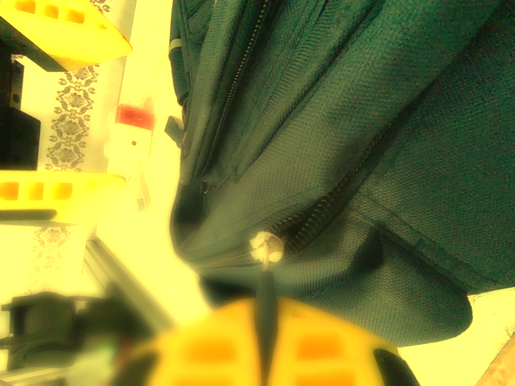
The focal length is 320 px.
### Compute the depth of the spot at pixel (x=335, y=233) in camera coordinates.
Approx. 11.4 centimeters.

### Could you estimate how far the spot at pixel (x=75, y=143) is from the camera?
Approx. 68.2 centimeters.

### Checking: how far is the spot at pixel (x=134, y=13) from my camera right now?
Approx. 70.7 centimeters.

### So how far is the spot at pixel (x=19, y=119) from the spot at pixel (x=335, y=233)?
Approx. 21.0 centimeters.

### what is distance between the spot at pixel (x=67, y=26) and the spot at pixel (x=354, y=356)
Approx. 20.9 centimeters.

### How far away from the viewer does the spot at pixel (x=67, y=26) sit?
Approx. 17.3 centimeters.

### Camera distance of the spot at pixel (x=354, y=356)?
Approx. 6.1 centimeters.

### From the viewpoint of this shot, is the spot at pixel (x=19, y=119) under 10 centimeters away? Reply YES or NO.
NO.

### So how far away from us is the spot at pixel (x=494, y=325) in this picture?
Approx. 14.8 centimeters.

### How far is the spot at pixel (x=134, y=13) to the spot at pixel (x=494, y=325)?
Approx. 83.1 centimeters.

